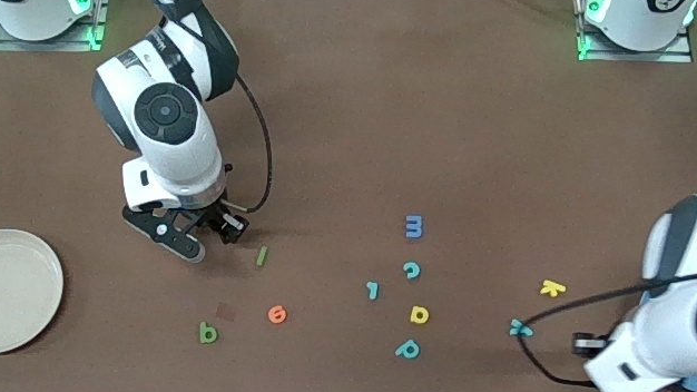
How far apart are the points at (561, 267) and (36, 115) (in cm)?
90.1
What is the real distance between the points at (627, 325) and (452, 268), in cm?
38.1
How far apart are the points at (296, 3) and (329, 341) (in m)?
0.618
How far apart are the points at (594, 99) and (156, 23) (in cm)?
76.9
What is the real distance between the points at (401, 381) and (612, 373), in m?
0.358
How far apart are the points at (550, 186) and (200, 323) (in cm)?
60.1
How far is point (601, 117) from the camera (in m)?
1.214
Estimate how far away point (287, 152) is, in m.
1.201
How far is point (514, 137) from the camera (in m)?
1.204
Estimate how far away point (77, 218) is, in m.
1.159
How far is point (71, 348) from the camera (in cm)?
109.1
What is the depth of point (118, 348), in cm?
109.0
